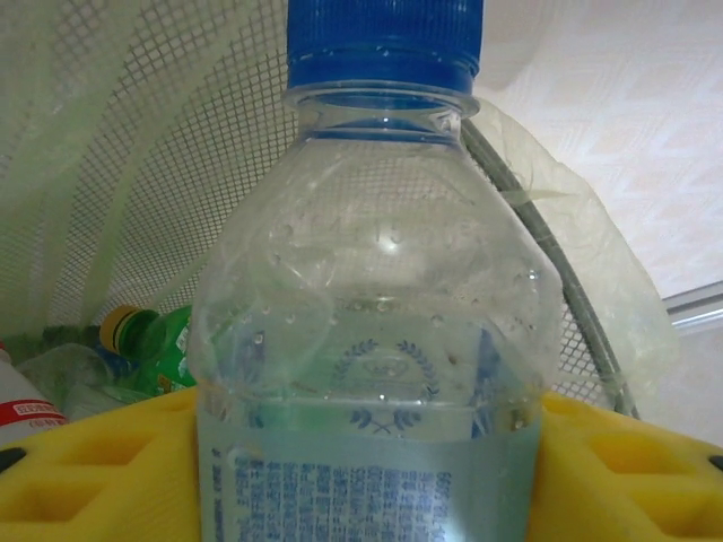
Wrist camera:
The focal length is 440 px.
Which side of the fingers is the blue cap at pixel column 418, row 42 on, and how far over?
Right: 0.009 metres

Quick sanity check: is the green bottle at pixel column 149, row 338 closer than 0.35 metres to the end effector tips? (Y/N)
Y

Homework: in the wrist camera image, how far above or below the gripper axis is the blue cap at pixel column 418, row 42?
Up: 0.069 metres

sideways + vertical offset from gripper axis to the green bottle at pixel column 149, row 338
Left: 0.120 metres, down: 0.081 metres

